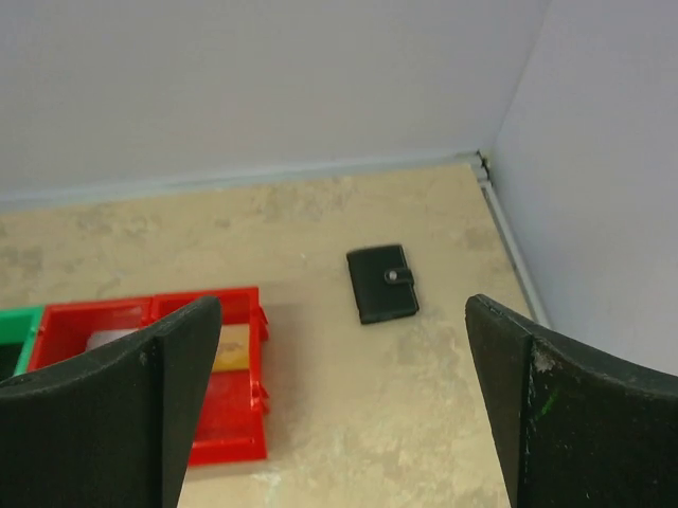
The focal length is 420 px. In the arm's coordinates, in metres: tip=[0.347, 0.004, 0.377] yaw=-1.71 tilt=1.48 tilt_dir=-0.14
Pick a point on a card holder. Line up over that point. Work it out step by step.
Card holder: at (385, 282)
Where the gripper would land: (352, 459)
Gap right in the picture ~ 0.046 m
Gap up in the picture ~ 0.208 m
Picture right, in the arm's axes = (cos(yaw), sin(yaw)) = (cos(-1.71), sin(-1.71)) = (-0.139, -0.990)
Picture up, in the arm's axes = (-sin(yaw), cos(yaw)) = (0.990, -0.139)
Move = gap right * picture right + gap up * picture up = 0.046 * (-0.139, -0.990) + 0.208 * (0.990, -0.139) = (0.200, -0.074) m
Target = tip + move = (0.347, 0.004) + (0.200, -0.074) = (0.547, -0.070) m
Distance to move = sqrt(0.200**2 + (-0.074)**2) = 0.213 m
Lined up before the move (within 0.02 m)? 0.213 >= 0.02, so no
